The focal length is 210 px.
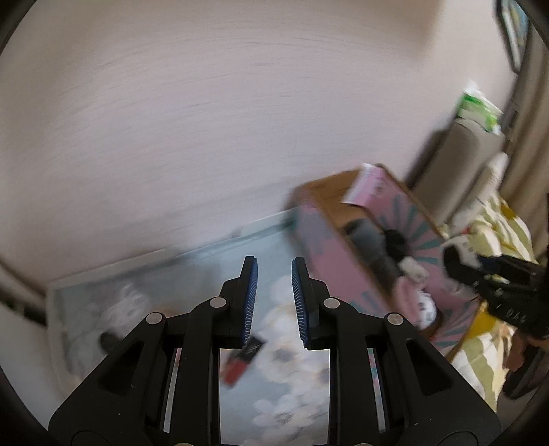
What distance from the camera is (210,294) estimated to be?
28.1 cm

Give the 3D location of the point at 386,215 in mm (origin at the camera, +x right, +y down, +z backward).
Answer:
(204, -3, -351)

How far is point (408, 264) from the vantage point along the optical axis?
261mm

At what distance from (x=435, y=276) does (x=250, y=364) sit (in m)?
0.312

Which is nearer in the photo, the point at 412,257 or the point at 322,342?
the point at 322,342

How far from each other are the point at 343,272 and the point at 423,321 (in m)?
0.155

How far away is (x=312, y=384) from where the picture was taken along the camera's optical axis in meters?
0.212

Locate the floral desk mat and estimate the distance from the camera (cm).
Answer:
(285, 377), 21.8 cm

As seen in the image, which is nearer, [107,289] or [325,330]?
[325,330]

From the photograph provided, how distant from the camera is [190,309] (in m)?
0.261

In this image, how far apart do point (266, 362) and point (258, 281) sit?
4.78 inches

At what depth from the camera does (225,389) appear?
0.198 m

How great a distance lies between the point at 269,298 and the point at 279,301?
14 millimetres

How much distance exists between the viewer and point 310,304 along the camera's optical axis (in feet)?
0.266

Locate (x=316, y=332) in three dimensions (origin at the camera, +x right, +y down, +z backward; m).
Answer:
(0.015, 0.043, -0.069)

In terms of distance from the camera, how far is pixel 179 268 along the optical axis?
0.297 m

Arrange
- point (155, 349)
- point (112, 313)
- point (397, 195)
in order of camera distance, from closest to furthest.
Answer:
point (155, 349) → point (112, 313) → point (397, 195)

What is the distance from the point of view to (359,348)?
55 millimetres
